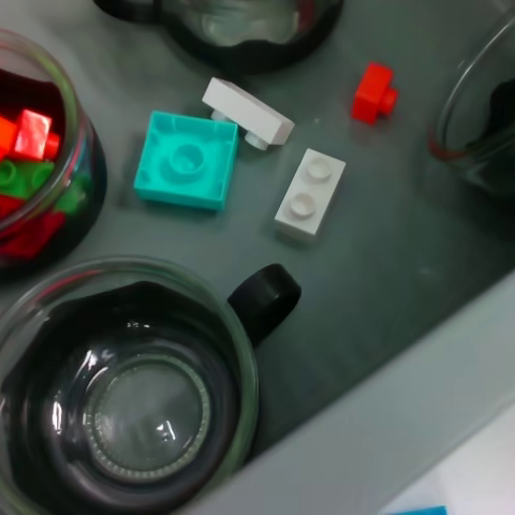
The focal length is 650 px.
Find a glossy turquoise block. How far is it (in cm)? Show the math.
Pixel: (185, 161)
Opposite edges: (142, 154), (232, 168)
Size in pixels = sqrt((232 - 142)^2 + (168 - 154)^2) = 91 px
True size ≈ 3.2 cm
Depth = focal length * true size / size in pixels = 650 * 3.2 / 91 = 22.9 cm
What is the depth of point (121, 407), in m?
0.209
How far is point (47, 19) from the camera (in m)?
0.267
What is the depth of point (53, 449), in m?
0.189
